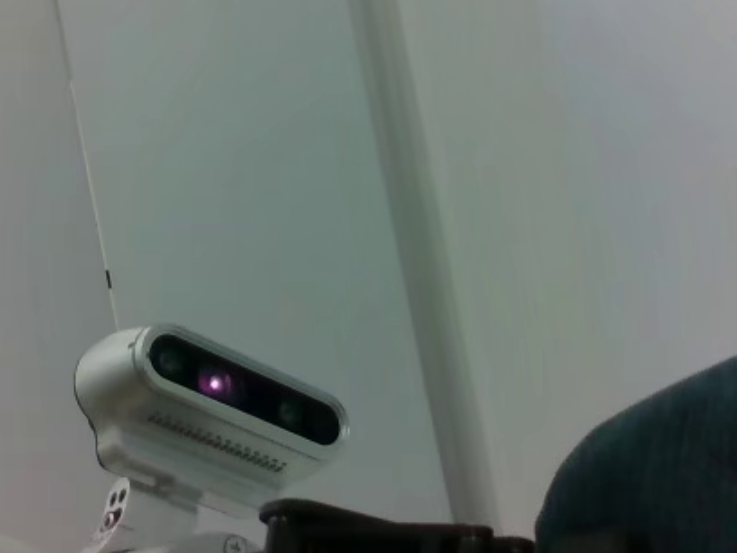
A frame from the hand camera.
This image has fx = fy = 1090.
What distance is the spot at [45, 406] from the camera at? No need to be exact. I'd say 135 cm.
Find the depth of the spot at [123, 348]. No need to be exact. Close to 34 cm.
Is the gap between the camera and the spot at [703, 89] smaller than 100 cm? yes
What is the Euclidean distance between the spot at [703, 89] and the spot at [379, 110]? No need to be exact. About 69 cm, straight-line.
